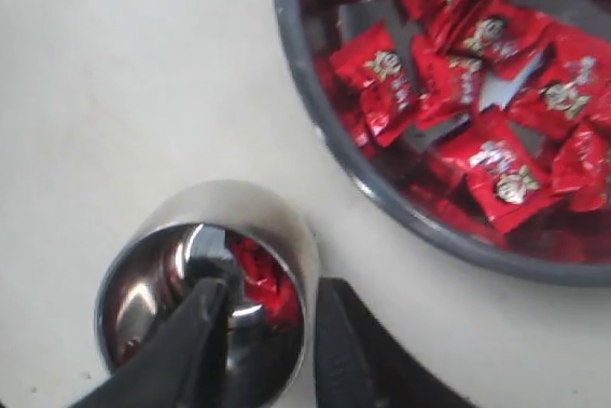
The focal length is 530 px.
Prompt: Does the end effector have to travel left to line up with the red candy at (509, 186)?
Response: No.

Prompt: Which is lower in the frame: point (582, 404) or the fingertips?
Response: Point (582, 404).

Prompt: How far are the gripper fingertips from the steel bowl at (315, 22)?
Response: 12.1 cm.

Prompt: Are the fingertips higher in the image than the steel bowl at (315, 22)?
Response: No.

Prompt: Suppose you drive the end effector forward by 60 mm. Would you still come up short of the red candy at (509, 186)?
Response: Yes.

